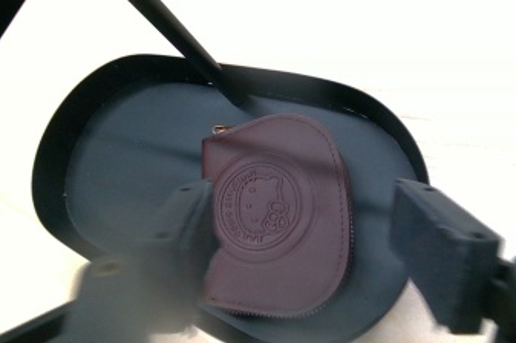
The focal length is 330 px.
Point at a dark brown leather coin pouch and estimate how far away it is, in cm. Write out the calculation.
Pixel: (279, 213)
Edge pixels: (276, 115), (278, 317)
Size in pixels = √((278 − 276)² + (317 − 115)²) = 202 px
Real size ≈ 10.7 cm
Depth = focal length × real size ÷ size in pixels = 330 × 10.7 ÷ 202 = 17.5 cm
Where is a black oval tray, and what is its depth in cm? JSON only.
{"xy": [65, 167], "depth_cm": 28.6}
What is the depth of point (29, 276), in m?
0.26
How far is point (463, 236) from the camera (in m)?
0.07
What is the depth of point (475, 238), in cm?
6.9
